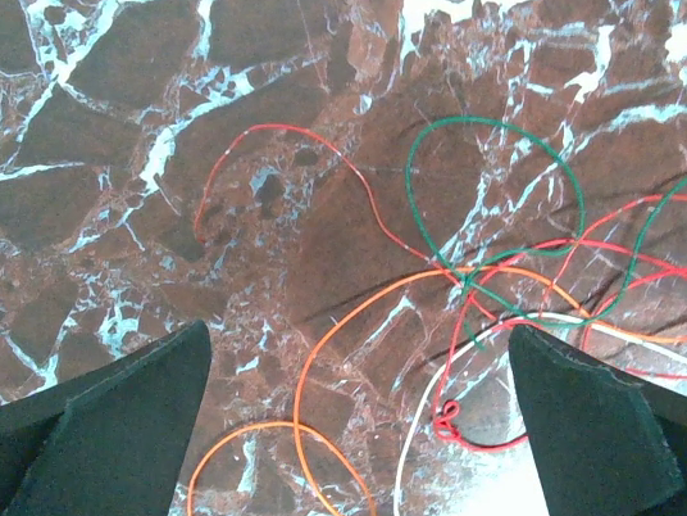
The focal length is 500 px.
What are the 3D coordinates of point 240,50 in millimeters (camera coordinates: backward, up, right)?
(-284, 116, -58)

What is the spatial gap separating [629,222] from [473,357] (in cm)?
10.6

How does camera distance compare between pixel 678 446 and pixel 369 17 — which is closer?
pixel 678 446

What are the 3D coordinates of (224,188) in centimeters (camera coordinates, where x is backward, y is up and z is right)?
(-28.1, 3.9, -6.6)

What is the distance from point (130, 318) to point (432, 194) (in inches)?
7.17

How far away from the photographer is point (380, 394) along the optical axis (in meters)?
0.265

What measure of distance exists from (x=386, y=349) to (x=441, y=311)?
0.036 meters

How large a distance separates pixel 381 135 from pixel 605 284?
0.461ft

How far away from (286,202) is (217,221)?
0.133 ft

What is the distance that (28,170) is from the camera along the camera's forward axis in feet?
0.977

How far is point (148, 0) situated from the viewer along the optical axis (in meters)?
0.293

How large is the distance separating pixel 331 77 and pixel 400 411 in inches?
7.23

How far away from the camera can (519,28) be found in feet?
0.866

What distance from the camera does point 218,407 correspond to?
276 mm

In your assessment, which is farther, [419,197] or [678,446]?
[419,197]

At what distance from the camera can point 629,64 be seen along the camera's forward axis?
255 millimetres

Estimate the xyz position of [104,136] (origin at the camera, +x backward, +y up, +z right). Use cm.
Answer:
(-29.3, 6.9, -13.7)

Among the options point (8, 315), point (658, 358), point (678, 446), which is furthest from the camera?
point (8, 315)

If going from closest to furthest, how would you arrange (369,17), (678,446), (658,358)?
1. (678,446)
2. (658,358)
3. (369,17)

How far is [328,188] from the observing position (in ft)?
0.898

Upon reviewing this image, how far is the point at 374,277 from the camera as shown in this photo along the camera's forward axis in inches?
10.55

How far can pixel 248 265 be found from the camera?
278mm

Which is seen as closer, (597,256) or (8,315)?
(597,256)
